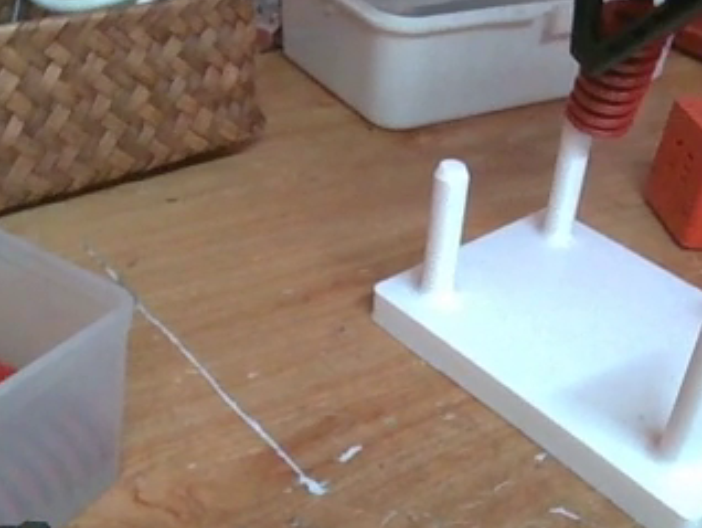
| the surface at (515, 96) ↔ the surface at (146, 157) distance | 24.0 centimetres |
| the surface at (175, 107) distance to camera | 42.7 centimetres |
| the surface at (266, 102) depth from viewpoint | 53.9 centimetres |
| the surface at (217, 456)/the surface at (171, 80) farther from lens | the surface at (171, 80) |
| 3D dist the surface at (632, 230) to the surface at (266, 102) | 23.6 centimetres |
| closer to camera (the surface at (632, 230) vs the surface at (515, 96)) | the surface at (632, 230) |
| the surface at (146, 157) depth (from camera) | 43.1 centimetres |
